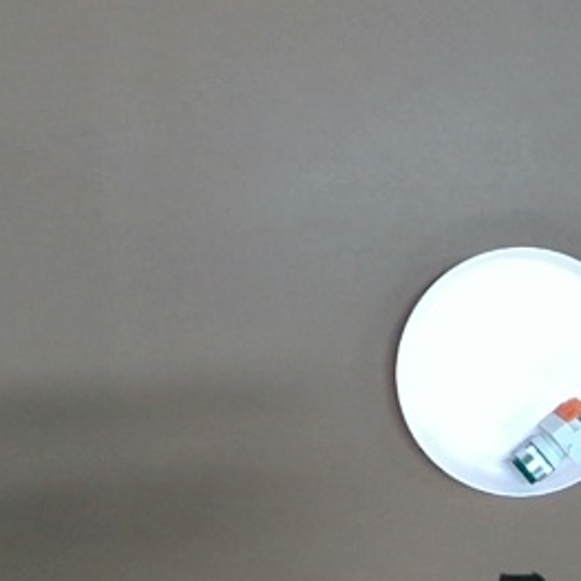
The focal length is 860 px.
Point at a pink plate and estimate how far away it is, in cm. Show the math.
Pixel: (498, 345)
Endpoints: (520, 248), (520, 498)
Span in pixels = 498 - 248 = 250 px
True span ≈ 18.5 cm
Distance from the camera = focal length * true span / span in pixels = 860 * 18.5 / 250 = 63.6 cm
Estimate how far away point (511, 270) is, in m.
0.637
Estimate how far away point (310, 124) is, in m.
0.641
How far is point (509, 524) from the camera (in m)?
0.651
